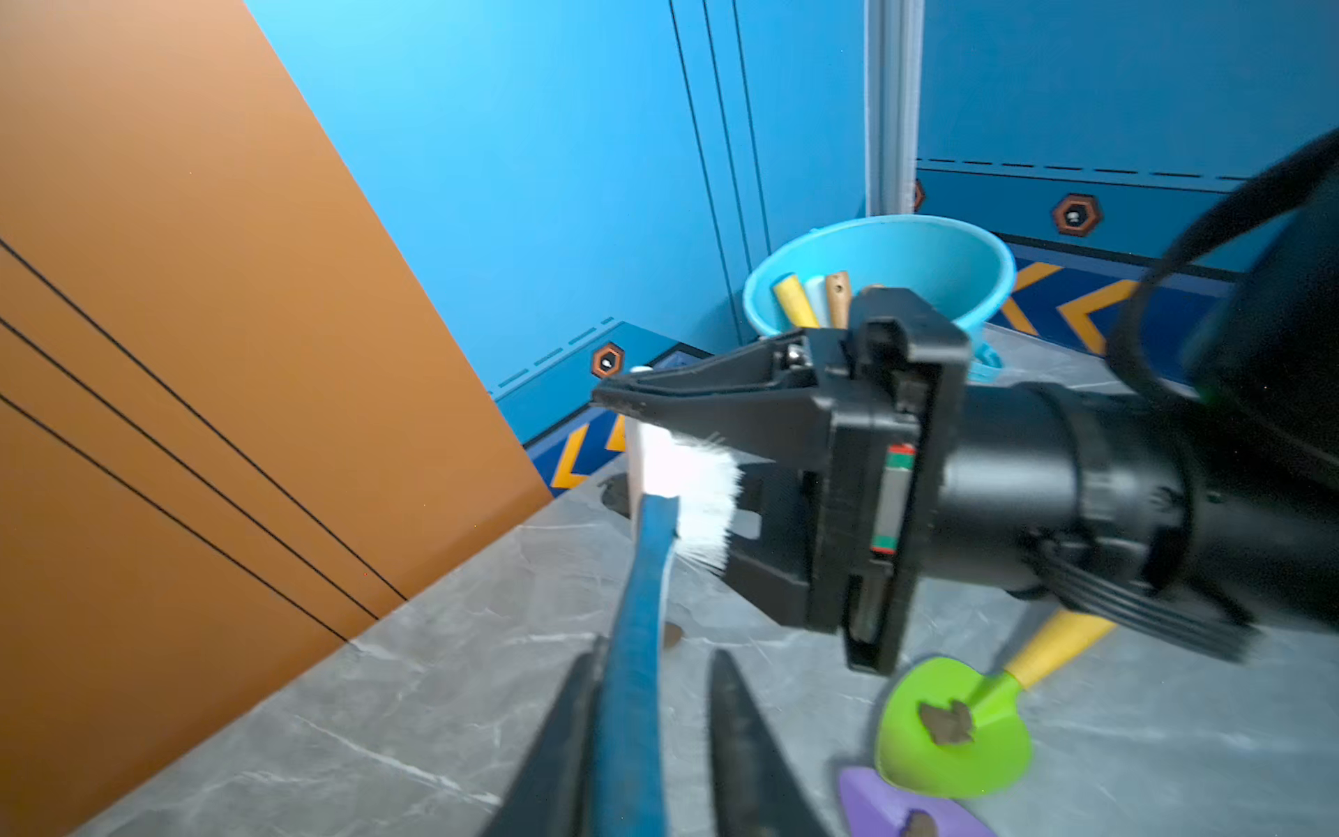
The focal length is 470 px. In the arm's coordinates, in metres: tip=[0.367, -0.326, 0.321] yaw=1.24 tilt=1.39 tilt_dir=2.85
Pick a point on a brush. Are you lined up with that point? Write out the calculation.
Brush: at (681, 472)
Spot straight below the gripper: (655, 676)
Offset right in the image ≈ 0.008 m
Offset up in the image ≈ 0.058 m
Image right, in the arm's axes = (cos(yaw), sin(yaw)) = (cos(1.24), sin(1.24)) = (0.325, 0.946)
Image up, in the arm's axes = (-sin(yaw), cos(yaw)) = (-0.946, 0.325)
Move = offset right · image right + offset up · image up = 0.008 · (0.325, 0.946) + 0.058 · (-0.946, 0.325) = (-0.052, 0.026) m
Target = tip + move = (0.367, -0.326) + (-0.052, 0.026) = (0.315, -0.300) m
Length of the move = √((-0.052)² + 0.026²) = 0.058 m
Lined up (within 0.02 m)? 0.058 ≥ 0.02, so no
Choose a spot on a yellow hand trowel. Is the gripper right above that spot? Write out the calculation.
Yellow hand trowel: at (973, 768)
Spot straight below the gripper: (655, 676)
Offset right in the image ≈ 0.134 m
Offset up in the image ≈ 0.060 m (measured parallel to the ground, though from here the point appears below the landing spot)
Image right, in the arm's axes = (cos(yaw), sin(yaw)) = (cos(1.24), sin(1.24)) = (0.325, 0.946)
Image up, in the arm's axes = (-sin(yaw), cos(yaw)) = (-0.946, 0.325)
Move = offset right · image right + offset up · image up = 0.134 · (0.325, 0.946) + 0.060 · (-0.946, 0.325) = (-0.013, 0.146) m
Target = tip + move = (0.367, -0.326) + (-0.013, 0.146) = (0.354, -0.180) m
Length of the move = √((-0.013)² + 0.146²) = 0.147 m
Lined up (within 0.02 m)? 0.147 ≥ 0.02, so no
